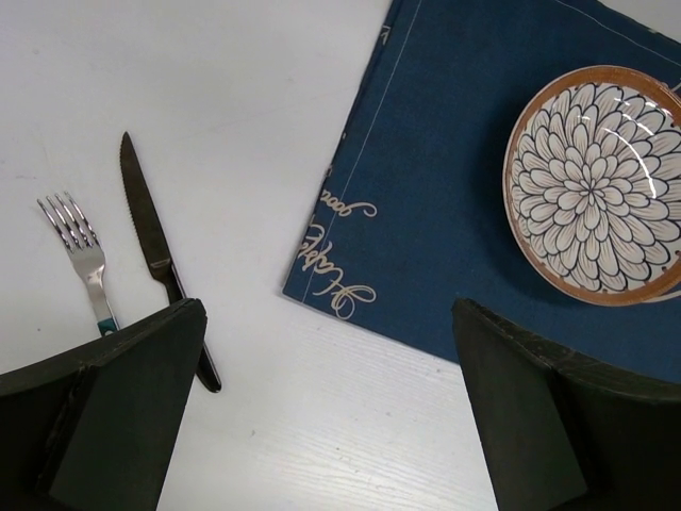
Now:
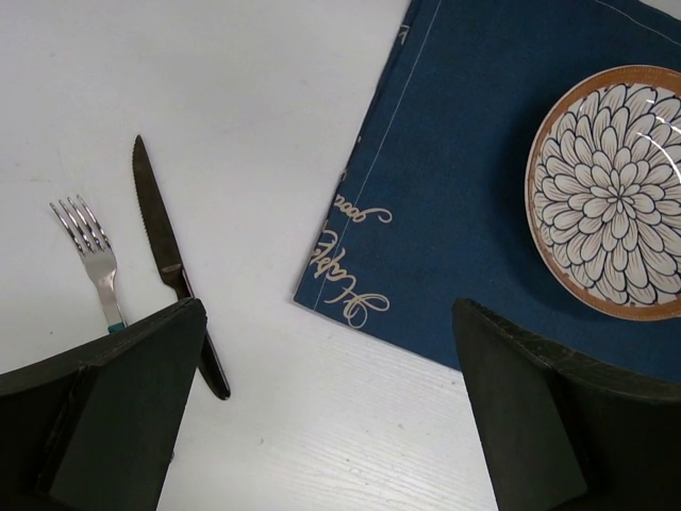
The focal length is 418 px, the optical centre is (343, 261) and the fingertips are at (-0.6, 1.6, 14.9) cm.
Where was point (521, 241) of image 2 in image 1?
[500, 232]
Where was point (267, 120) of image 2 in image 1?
[254, 118]
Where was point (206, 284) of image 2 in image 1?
[195, 279]
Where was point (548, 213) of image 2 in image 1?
[525, 206]
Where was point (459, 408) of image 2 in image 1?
[444, 395]
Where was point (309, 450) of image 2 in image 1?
[299, 440]
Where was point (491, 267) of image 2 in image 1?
[472, 258]
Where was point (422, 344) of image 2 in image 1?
[408, 333]
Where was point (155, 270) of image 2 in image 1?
[144, 266]
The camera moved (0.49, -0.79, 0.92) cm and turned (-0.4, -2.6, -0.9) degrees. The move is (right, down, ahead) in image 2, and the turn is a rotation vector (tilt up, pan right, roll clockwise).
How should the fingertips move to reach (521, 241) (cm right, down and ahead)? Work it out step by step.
Match in image 1: (500, 232)
Lens distortion: small, but the point shifts too little to triangulate reliably
Depth by eye ~ 35.3 cm
Right of the camera ~ 15.2 cm
Down from the camera ~ -1.7 cm
From the fingertips = (right, down, depth) - fingertips = (15.2, -1.7, 35.3) - (-0.6, 1.6, 14.9) = (15.8, -3.3, 20.4) cm
If I closed now, would that point be between the fingertips? no
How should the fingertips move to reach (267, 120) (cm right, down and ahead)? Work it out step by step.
Match in image 1: (254, 118)
Lens distortion: small
Corrected for the turn = (254, 118) rotated by (0.4, 2.6, 0.9) degrees = (276, 115)
Parallax in x = 276 - 267 = 9 px, too small to triangulate
Depth by eye ~ 33.4 cm
Right of the camera = (x - centre x) * depth / focal length = (267 - 343) * 33.4 / 418 = -6.1 cm
Down from the camera = (y - centre y) * depth / focal length = (120 - 261) * 33.4 / 418 = -11.3 cm
From the fingertips = (right, down, depth) - fingertips = (-6.1, -11.3, 33.4) - (-0.6, 1.6, 14.9) = (-5.5, -12.9, 18.5) cm
If I closed now, would that point be between the fingertips? no
